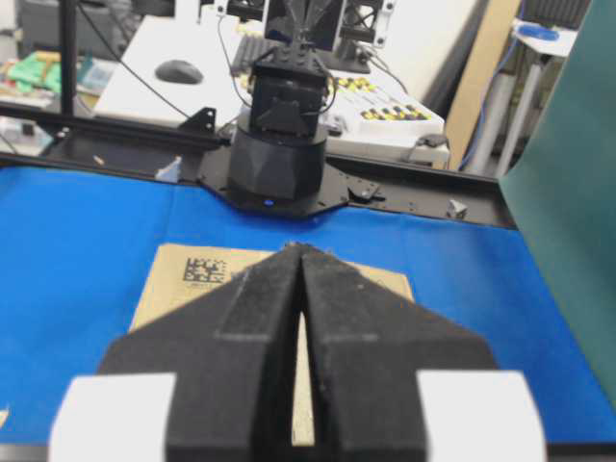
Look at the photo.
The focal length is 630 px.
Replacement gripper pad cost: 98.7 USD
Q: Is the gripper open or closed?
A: The gripper looks closed, with its fingers together.
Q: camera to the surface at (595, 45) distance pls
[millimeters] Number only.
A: 806
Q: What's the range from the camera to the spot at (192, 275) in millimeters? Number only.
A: 468
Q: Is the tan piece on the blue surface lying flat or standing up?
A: Lying flat
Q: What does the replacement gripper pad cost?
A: The replacement gripper pad costs 98.7 USD.
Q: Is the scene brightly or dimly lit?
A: The scene is brightly lit.
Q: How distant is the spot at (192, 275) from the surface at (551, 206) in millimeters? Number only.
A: 540
